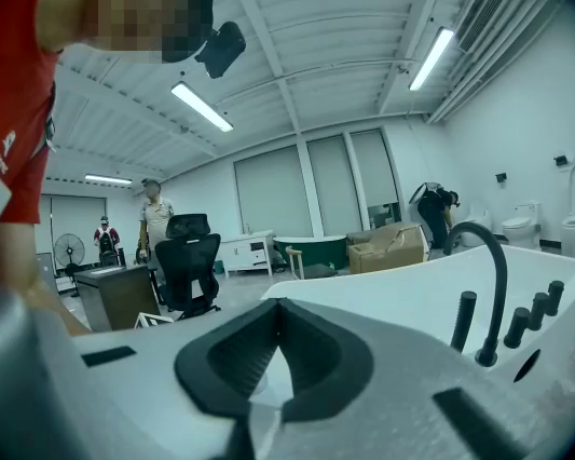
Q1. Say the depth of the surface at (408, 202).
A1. About 2778 mm.

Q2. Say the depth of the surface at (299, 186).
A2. About 3300 mm.

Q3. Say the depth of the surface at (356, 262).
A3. About 1838 mm.

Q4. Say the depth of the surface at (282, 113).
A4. About 2589 mm.

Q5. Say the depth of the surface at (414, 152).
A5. About 2639 mm.

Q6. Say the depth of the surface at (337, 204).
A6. About 3210 mm.

